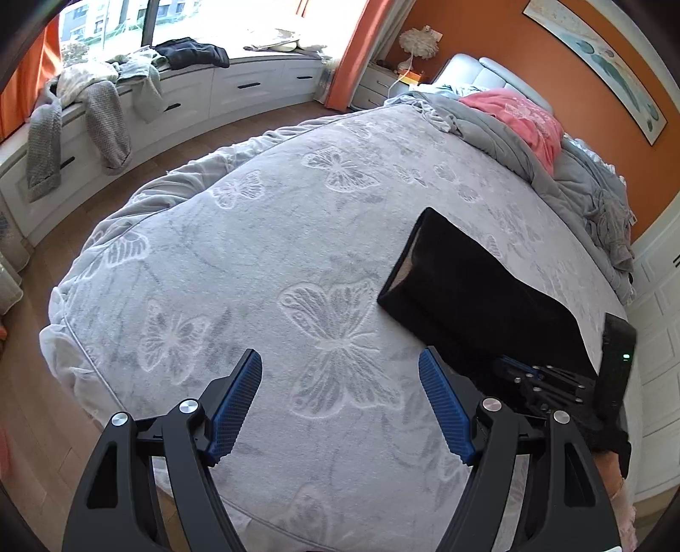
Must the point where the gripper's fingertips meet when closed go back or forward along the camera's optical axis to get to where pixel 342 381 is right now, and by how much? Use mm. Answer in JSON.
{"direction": "forward", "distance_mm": 76}

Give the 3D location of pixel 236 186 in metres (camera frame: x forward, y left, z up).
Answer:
(0.287, 0.127, 0.120)

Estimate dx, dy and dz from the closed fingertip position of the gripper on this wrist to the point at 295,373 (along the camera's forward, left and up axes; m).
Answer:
(0.066, 0.036, -0.035)

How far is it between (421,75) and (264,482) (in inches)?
78.32

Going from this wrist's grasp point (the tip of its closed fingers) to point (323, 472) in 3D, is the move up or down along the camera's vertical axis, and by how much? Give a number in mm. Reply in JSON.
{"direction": "down", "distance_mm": 106}

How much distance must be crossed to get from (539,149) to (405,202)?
43.50 inches

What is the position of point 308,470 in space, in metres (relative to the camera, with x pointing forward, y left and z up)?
(0.159, 0.024, -0.138)

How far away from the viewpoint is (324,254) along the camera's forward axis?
26.8 centimetres

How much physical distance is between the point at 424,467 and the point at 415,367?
97 mm

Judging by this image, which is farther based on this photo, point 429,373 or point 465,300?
point 465,300

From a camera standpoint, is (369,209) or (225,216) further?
(369,209)

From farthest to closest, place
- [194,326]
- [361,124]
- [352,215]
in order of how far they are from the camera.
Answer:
[361,124] → [352,215] → [194,326]

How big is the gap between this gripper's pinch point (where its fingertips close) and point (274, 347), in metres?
0.090

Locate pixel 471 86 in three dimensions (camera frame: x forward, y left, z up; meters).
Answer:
(1.135, -0.804, 1.234)

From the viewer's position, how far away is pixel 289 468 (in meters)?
0.156

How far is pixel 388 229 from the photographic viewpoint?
323 millimetres

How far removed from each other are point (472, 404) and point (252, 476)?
16.2cm

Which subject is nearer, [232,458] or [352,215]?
[232,458]

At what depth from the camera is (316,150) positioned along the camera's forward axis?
374mm

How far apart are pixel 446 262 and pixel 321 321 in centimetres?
15.8

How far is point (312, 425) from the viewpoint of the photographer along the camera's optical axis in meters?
0.179

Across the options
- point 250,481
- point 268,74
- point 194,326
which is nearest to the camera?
point 250,481

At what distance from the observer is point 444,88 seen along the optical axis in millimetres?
1190

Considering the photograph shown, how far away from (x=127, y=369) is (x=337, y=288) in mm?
206

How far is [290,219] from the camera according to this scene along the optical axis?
278 millimetres

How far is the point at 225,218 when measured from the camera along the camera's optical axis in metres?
0.253

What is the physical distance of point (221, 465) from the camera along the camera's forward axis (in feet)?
0.467
